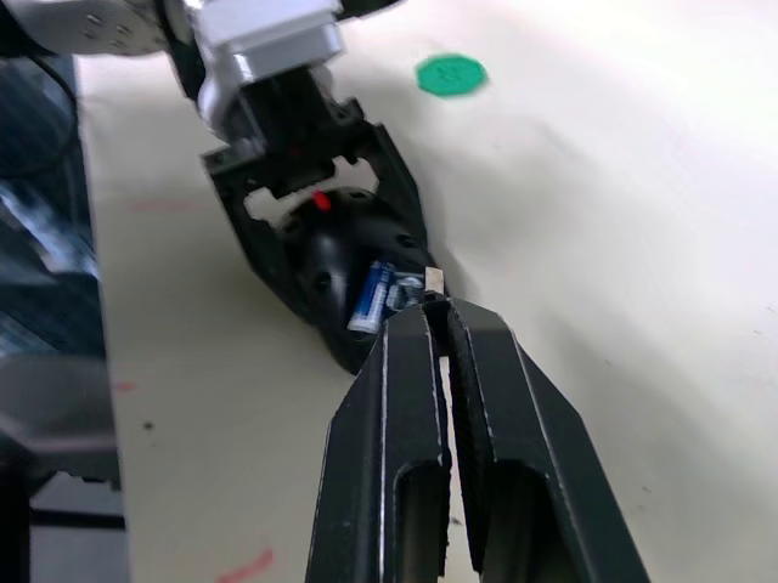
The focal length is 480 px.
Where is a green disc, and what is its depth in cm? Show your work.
Location: (444, 75)
Opposite edges: (417, 75), (485, 75)
Span in pixels = 485 - 417 = 68 px
Actual span ≈ 4.7 cm
Depth = focal length × actual span / span in pixels = 480 × 4.7 / 68 = 33.2 cm
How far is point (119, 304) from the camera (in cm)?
23.9
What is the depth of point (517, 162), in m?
0.274
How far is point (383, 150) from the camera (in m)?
0.231
